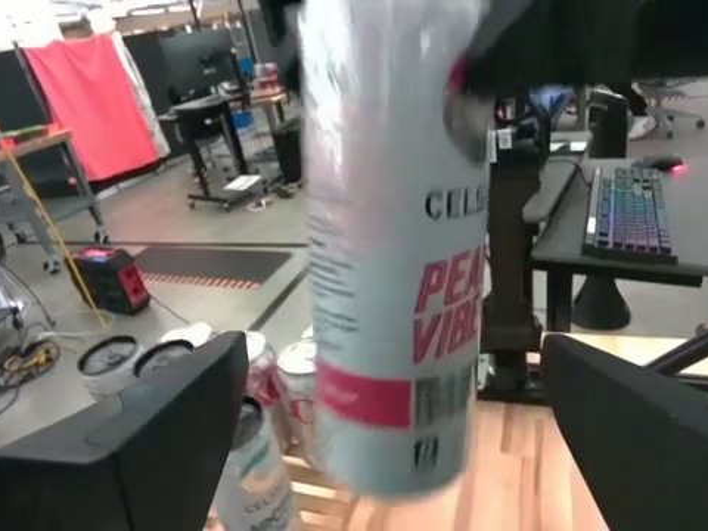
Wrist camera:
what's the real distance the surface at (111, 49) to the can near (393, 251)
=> I get 590 cm.
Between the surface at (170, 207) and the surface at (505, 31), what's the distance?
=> Roughly 491 cm.
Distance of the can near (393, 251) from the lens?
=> It's about 13 cm away.
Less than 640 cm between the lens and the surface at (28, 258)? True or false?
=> true
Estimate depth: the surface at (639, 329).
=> Around 206 cm.
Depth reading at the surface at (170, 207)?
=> About 466 cm from the camera.
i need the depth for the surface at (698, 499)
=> It's about 6 cm away.
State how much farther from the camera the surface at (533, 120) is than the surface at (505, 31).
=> 37 cm, approximately.
